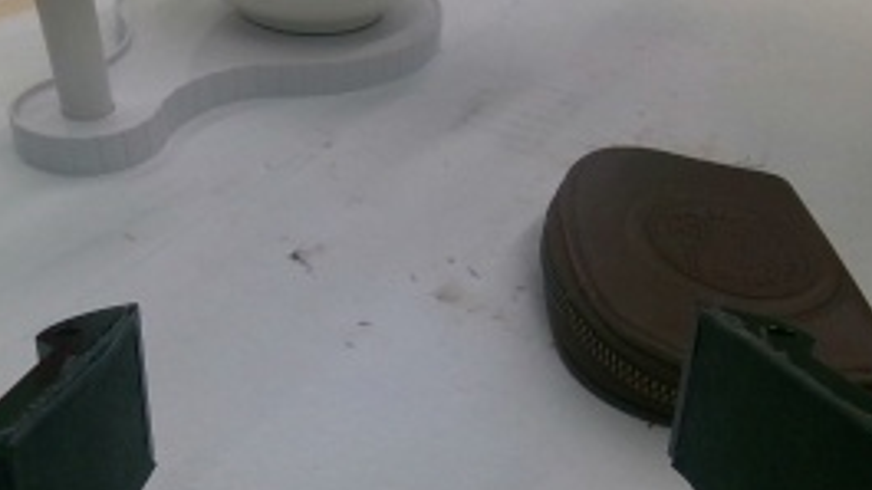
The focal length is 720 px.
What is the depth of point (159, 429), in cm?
18.4
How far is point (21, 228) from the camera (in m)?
0.24
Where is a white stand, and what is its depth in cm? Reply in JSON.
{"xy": [202, 60], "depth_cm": 31.5}
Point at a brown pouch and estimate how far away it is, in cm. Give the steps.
Position in the image: (679, 231)
Opposite edges: (547, 293), (842, 268)
Size in the image = √((842 - 547)² + (293 - 268)²) = 296 px
Actual size ≈ 8.4 cm
Depth = focal length × actual size / size in the image = 720 × 8.4 / 296 = 20.4 cm
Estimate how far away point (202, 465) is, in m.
0.18
